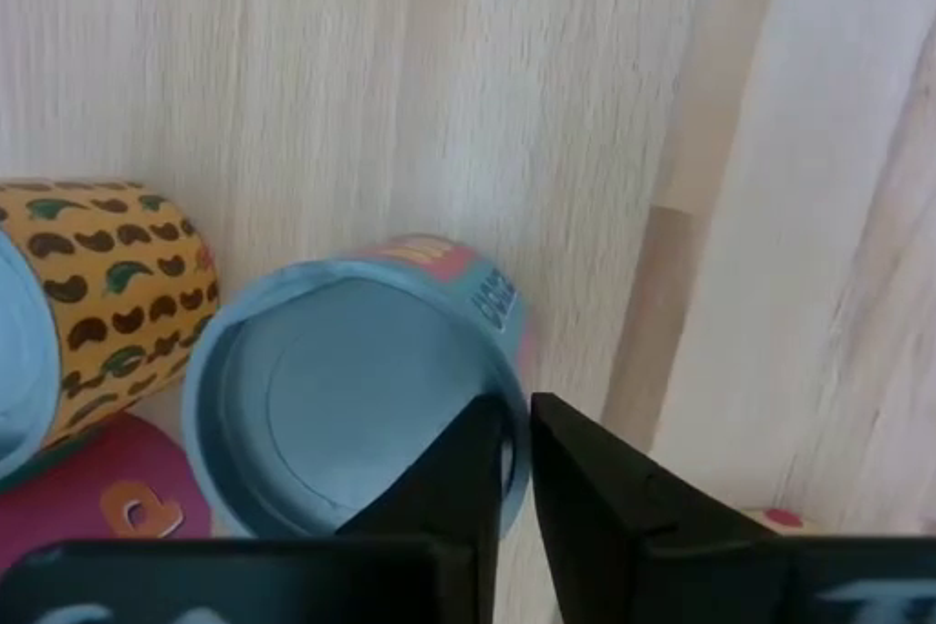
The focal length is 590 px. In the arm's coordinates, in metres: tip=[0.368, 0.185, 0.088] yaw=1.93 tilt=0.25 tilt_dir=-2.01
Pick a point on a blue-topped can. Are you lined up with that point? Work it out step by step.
Blue-topped can: at (362, 342)
Going straight down, the gripper lands at: (525, 360)
Error right in the picture: about -0.028 m
Error up in the picture: about 0.013 m
Picture right, in the arm's axes = (cos(yaw), sin(yaw)) = (cos(1.93), sin(1.93)) = (-0.352, 0.936)
Picture up, in the arm's axes = (-sin(yaw), cos(yaw)) = (-0.936, -0.352)
Move = error right * picture right + error up * picture up = -0.028 * (-0.352, 0.936) + 0.013 * (-0.936, -0.352) = (-0.002, -0.031) m
New position = tip + move = (0.368, 0.185) + (-0.002, -0.031) = (0.366, 0.154) m
Distance to move = sqrt((-0.002)^2 + (-0.031)^2) = 0.031 m
Lined up (within 0.02 m)? 0.031 >= 0.02, so no
